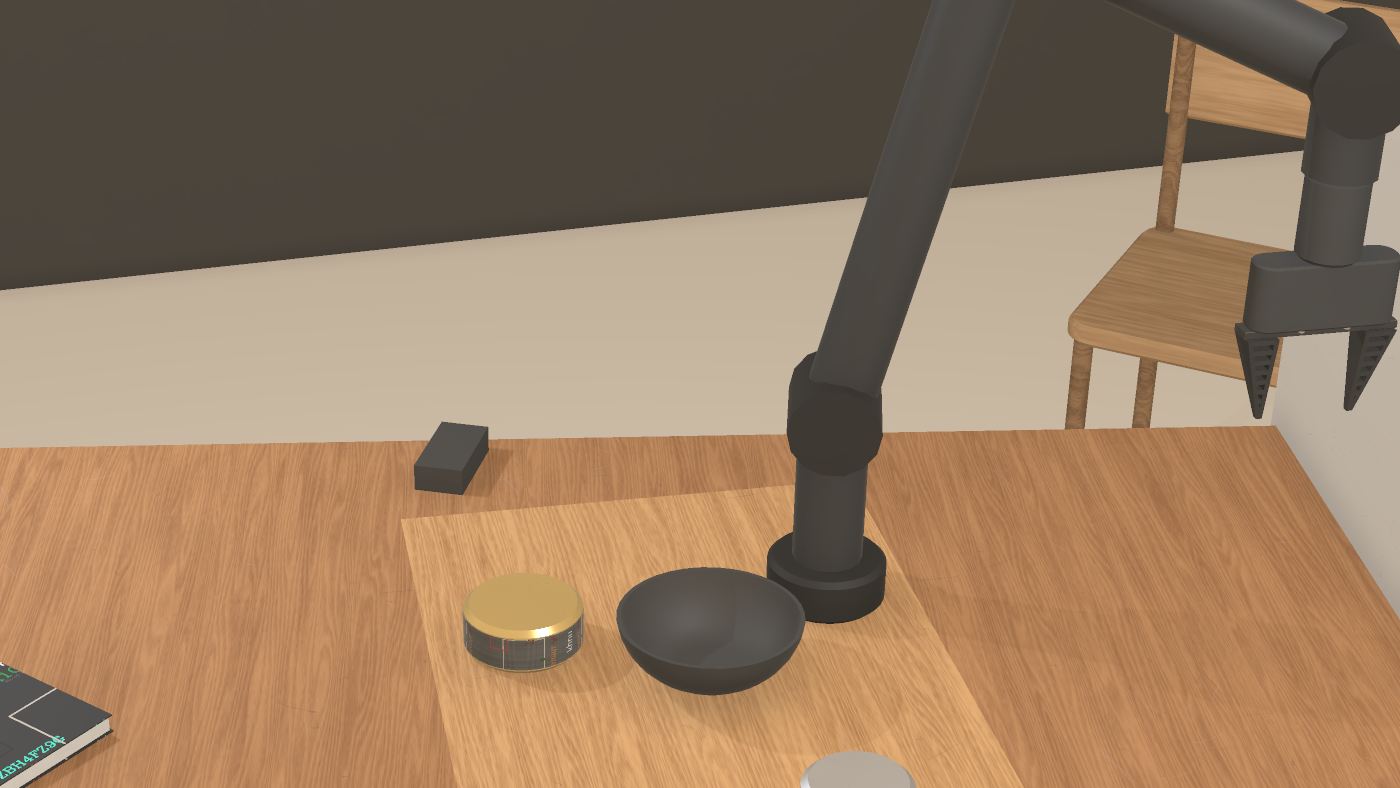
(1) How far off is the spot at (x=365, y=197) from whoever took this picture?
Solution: approx. 4.6 m
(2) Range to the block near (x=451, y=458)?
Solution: approx. 1.9 m
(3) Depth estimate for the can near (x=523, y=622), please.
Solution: approx. 1.6 m
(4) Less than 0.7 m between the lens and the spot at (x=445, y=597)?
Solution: no
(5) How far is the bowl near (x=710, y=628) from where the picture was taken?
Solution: approx. 1.7 m
